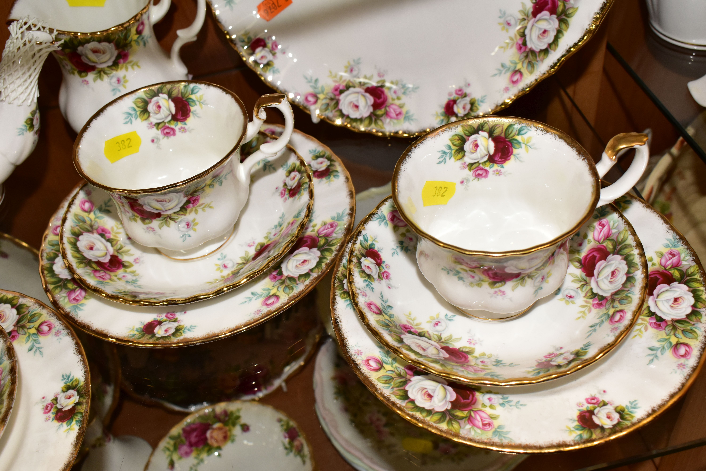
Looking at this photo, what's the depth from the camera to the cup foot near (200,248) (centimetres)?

About 43.0 centimetres.

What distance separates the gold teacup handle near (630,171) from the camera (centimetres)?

The gold teacup handle near (630,171) sits about 33.8 centimetres away.

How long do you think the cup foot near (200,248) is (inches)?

Roughly 1.6 inches at its longest.

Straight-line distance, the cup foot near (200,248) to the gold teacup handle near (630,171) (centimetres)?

My estimate is 23.3 centimetres.

